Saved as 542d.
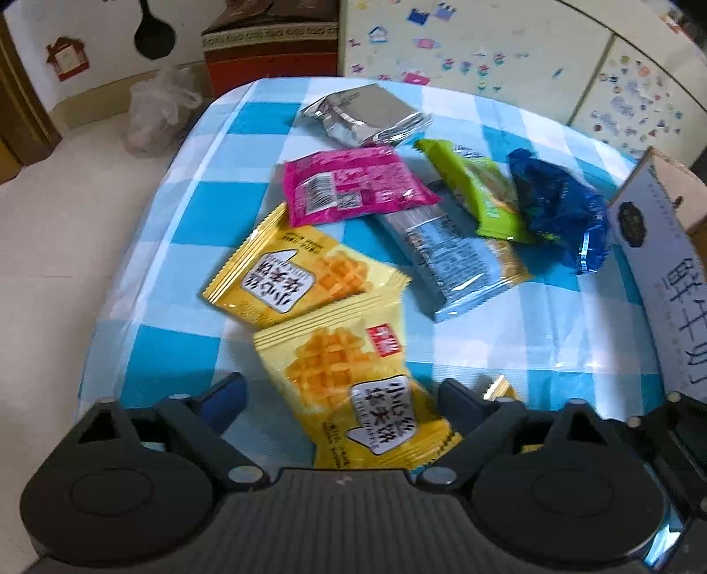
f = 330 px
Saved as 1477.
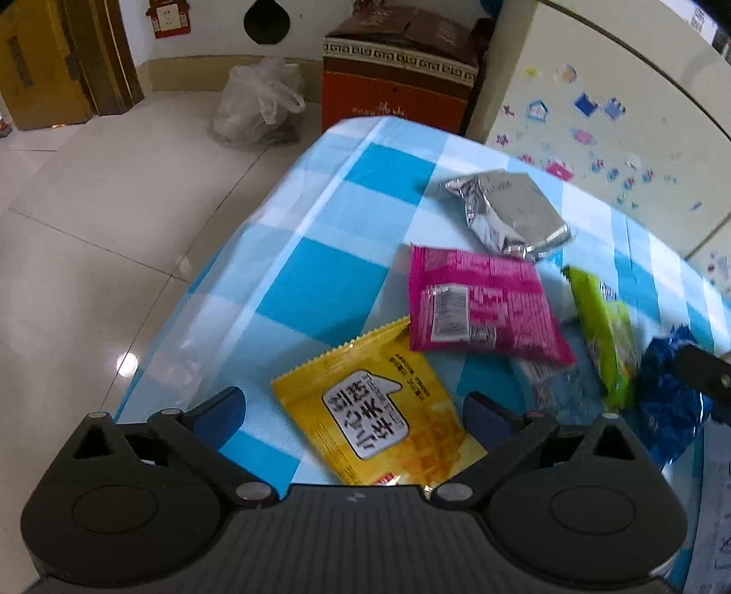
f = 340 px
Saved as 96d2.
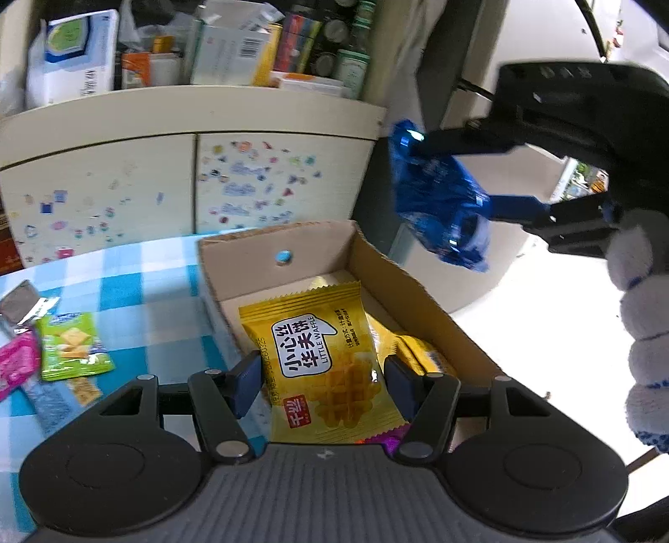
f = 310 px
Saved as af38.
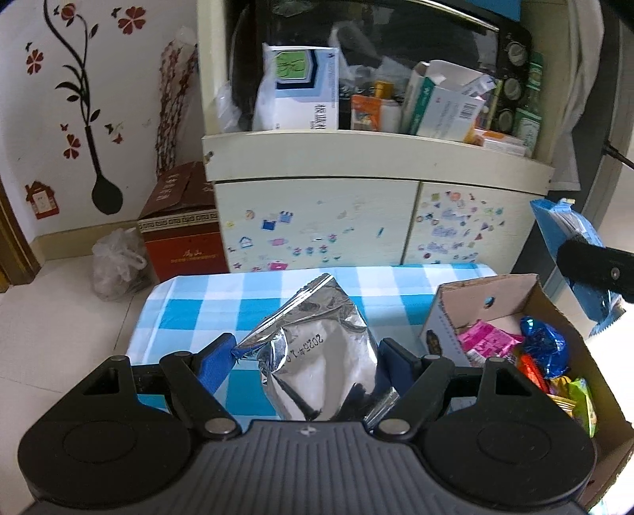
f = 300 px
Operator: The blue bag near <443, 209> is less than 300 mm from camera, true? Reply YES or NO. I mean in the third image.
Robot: YES.
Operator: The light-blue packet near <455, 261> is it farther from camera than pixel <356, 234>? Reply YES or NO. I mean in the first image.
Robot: NO.
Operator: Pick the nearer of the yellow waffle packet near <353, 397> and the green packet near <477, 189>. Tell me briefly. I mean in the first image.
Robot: It looks like the yellow waffle packet is nearer.
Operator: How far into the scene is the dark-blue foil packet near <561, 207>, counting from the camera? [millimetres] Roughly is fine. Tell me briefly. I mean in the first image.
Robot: I'd say 151 mm.
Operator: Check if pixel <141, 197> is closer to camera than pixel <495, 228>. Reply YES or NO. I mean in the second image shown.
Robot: NO.
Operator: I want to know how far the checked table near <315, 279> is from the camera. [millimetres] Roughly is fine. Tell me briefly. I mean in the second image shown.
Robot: 180 mm from the camera.
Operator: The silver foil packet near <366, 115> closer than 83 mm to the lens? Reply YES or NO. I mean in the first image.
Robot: NO.
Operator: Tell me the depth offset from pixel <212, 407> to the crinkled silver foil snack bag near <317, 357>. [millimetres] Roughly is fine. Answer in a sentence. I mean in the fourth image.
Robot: The crinkled silver foil snack bag near <317, 357> sits 59 mm further back.
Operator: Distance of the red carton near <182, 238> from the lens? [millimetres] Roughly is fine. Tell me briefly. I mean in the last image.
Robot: That's 569 mm.
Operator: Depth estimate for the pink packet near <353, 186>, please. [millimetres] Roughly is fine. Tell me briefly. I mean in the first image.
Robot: The camera is 177 mm from the pink packet near <353, 186>.
